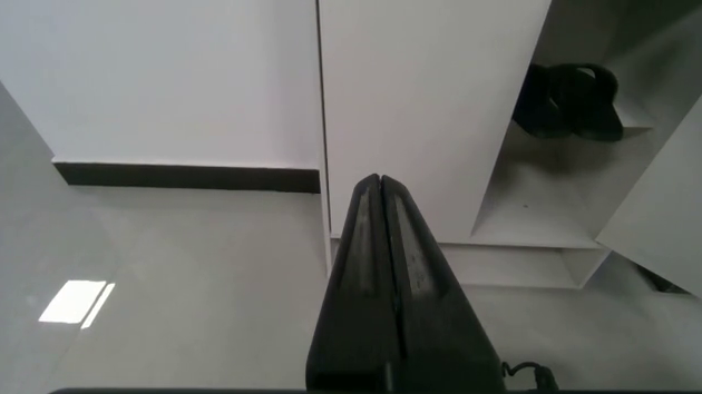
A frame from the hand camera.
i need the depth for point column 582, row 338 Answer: Somewhere near 64.4 centimetres.
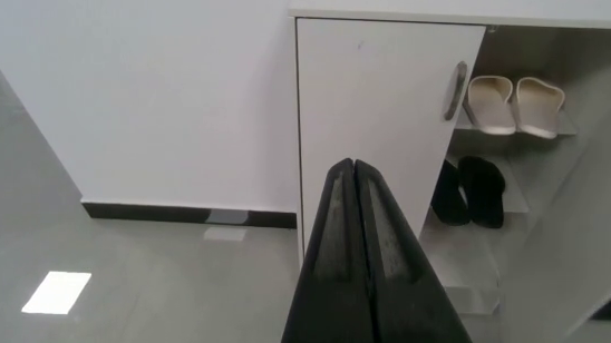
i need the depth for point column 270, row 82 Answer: Somewhere near 80.2 centimetres.
